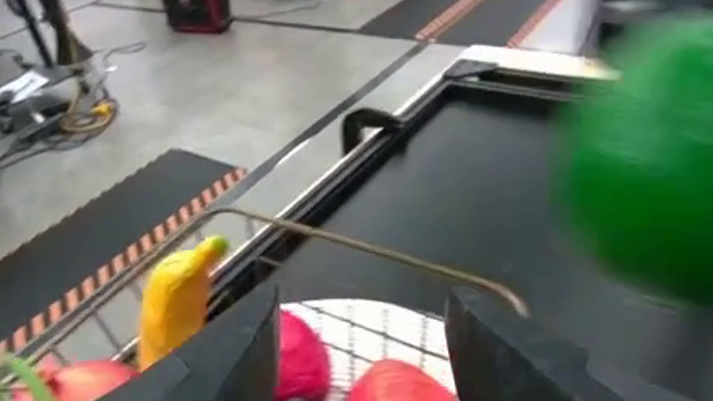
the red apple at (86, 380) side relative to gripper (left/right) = left
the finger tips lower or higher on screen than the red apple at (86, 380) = higher
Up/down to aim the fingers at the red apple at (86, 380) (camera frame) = down
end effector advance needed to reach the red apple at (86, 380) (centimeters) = 10.4
